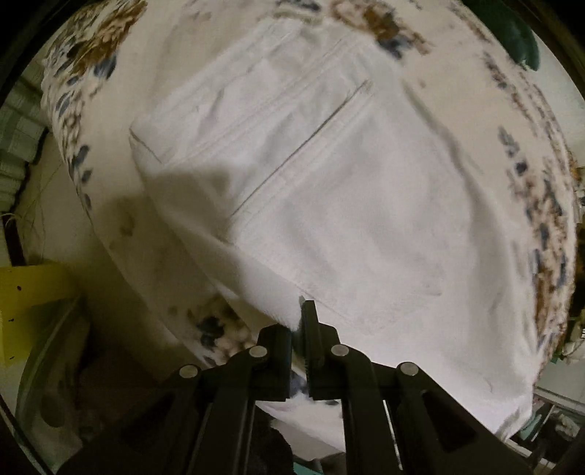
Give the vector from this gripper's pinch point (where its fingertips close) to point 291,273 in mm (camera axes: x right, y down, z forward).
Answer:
(-3, -19, 10)

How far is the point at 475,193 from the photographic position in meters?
0.133

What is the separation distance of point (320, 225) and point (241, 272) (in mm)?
55

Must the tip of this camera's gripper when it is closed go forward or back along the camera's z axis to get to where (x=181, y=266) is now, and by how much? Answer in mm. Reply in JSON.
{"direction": "forward", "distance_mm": 37}

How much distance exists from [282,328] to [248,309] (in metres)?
0.040

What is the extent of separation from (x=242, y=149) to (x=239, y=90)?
4.6 cm

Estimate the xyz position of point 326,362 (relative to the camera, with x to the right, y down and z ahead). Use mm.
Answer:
(10, 38, 68)

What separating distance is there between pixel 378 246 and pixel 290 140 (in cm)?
9.0

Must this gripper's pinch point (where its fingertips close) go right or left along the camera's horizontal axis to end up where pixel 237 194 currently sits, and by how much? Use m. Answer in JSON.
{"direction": "left", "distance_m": 0.035}

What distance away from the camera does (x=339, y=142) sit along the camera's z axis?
0.129m

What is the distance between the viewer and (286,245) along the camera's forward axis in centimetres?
13.7

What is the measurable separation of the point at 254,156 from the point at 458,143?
0.510 feet

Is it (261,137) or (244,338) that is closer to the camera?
(261,137)

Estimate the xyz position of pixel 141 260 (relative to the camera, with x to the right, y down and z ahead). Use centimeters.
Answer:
(-13.6, 1.1, 16.5)

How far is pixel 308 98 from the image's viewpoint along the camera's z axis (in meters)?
0.124

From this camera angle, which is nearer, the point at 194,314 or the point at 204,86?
the point at 204,86

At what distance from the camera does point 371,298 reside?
15.2 centimetres

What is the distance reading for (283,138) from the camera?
0.420ft

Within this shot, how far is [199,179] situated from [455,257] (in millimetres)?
194

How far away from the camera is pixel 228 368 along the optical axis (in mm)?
61

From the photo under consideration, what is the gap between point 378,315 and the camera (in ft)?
0.510

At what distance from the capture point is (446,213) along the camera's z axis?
13.9cm

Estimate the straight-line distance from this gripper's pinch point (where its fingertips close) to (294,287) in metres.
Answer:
0.013

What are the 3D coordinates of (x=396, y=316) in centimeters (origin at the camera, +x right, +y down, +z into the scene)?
(7.8, 5.4, 15.7)
